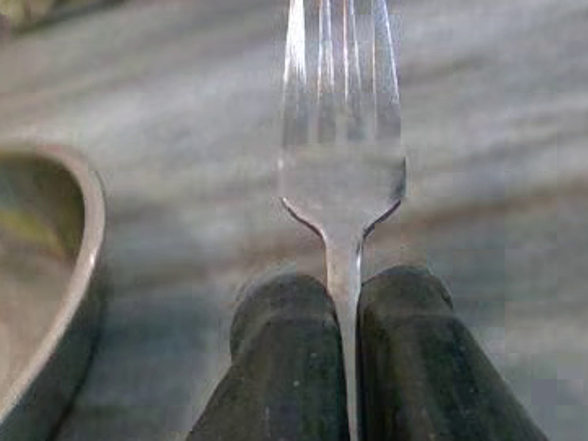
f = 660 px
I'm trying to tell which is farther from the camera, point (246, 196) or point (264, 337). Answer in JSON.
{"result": "point (246, 196)"}
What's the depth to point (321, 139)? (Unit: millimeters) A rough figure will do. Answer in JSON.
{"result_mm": 141}
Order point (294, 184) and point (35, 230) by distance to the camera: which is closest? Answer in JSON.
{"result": "point (294, 184)"}
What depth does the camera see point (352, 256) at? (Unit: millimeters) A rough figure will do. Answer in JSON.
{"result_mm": 122}
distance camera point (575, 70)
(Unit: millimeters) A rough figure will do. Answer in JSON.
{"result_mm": 169}
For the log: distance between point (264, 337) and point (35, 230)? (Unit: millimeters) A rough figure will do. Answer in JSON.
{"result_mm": 129}
